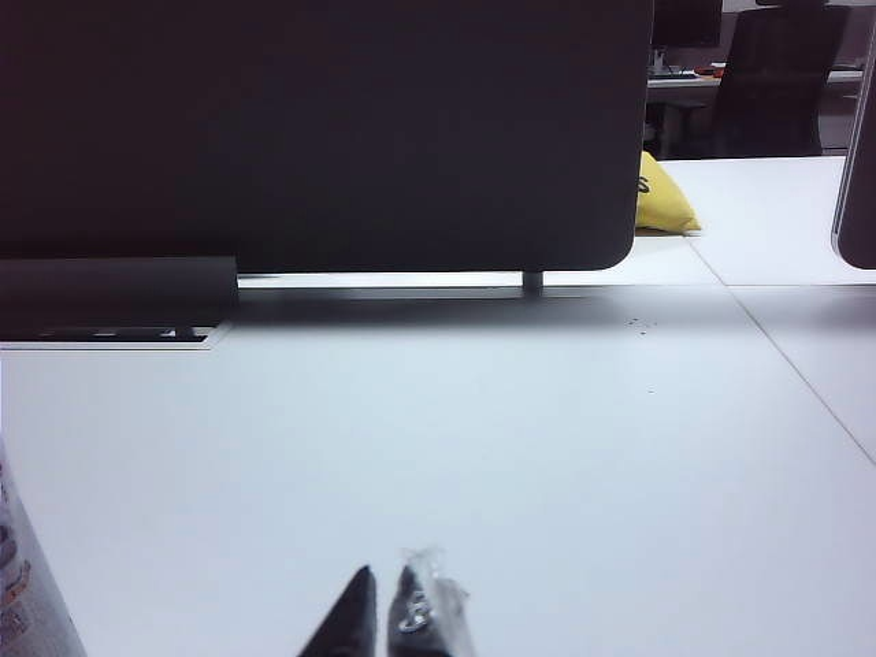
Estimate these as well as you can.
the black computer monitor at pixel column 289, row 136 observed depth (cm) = 61.4
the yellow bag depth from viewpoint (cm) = 85.8
